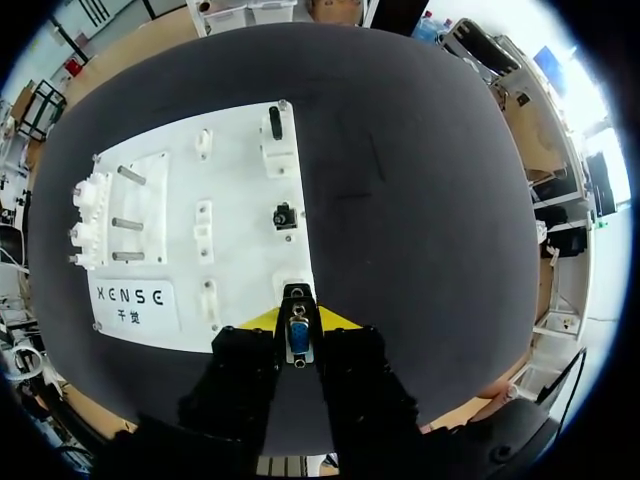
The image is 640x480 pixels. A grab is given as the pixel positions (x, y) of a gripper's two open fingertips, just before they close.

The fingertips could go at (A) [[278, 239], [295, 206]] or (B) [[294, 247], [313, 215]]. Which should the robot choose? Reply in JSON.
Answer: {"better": "A", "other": "slips"}

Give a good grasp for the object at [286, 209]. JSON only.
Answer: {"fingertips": [[261, 224], [309, 217]]}

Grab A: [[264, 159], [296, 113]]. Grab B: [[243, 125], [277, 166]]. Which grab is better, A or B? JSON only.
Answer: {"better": "A", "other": "slips"}

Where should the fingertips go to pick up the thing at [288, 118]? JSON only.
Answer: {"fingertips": [[252, 134], [299, 125]]}

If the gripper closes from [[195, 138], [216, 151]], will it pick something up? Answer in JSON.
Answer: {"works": true}

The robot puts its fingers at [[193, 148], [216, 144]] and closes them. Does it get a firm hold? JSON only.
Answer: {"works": true}

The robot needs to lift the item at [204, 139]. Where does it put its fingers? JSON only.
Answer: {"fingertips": [[191, 146], [219, 142]]}

